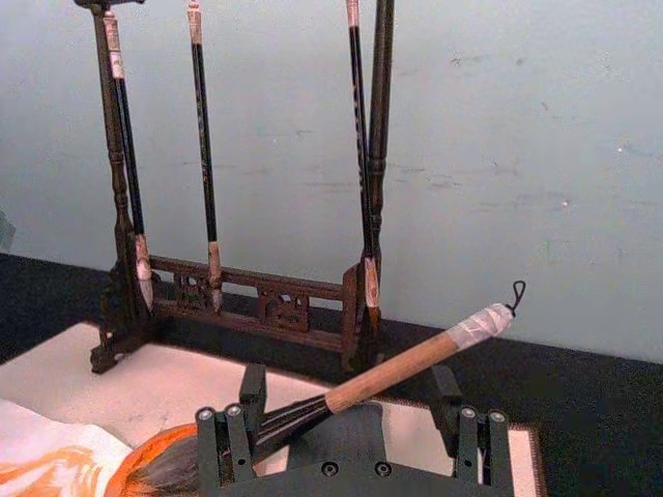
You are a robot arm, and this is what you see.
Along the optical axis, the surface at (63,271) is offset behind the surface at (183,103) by 0.145m.
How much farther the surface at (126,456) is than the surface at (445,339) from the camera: 0.068m.
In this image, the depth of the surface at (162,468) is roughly 0.271m.
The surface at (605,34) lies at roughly 0.348m from the camera.
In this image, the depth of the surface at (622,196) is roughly 0.381m.
